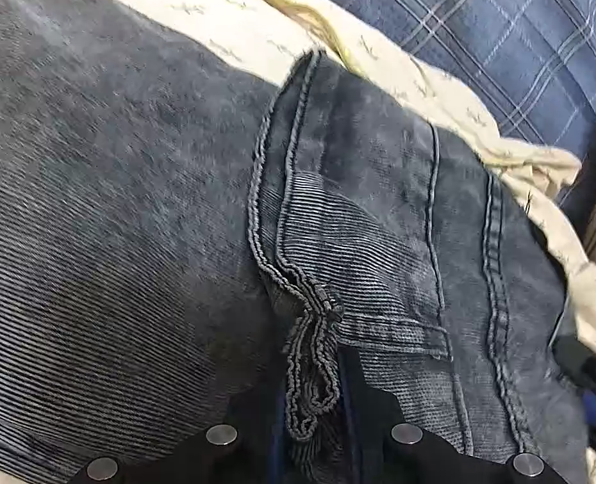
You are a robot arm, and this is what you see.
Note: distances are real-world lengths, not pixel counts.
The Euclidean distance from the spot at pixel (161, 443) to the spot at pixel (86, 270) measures 6 cm.
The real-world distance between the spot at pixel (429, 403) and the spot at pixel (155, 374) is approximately 9 cm.
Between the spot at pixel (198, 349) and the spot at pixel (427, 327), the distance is 8 cm.
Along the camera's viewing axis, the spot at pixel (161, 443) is 10 cm out.
